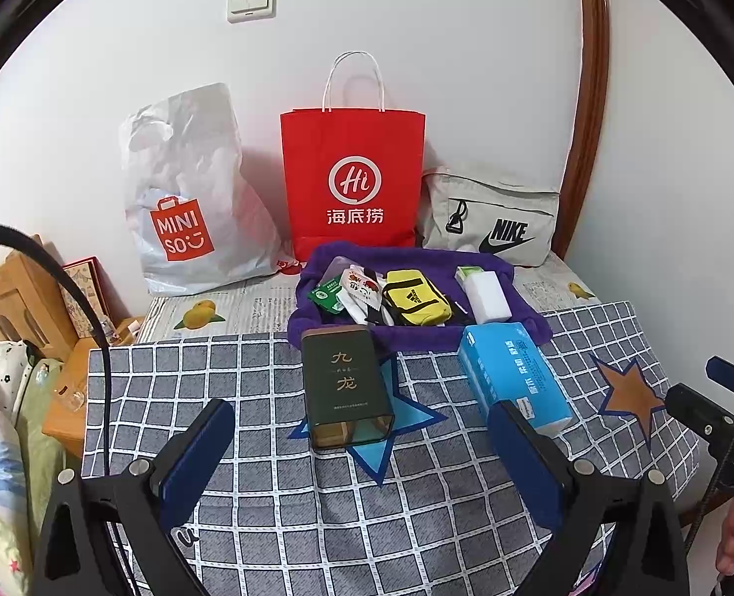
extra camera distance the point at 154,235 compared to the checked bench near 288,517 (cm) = 15
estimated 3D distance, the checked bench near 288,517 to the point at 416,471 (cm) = 13
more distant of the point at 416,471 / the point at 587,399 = point at 587,399
